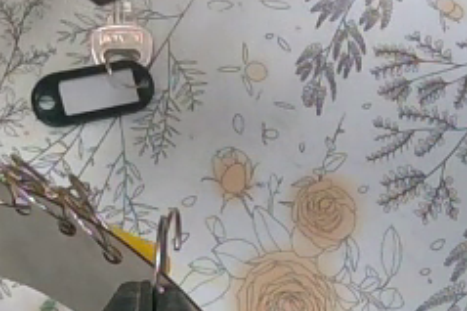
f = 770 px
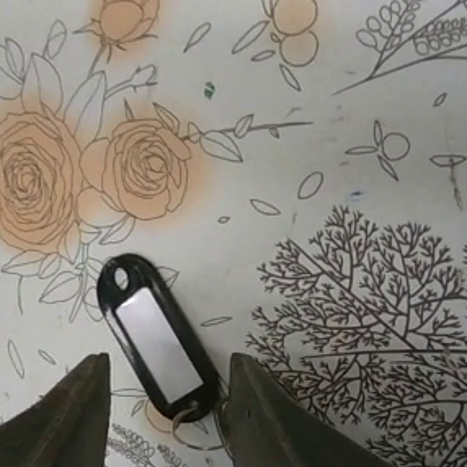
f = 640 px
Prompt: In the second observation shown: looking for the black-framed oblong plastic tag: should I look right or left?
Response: Left

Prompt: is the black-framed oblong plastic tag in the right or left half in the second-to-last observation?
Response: Left

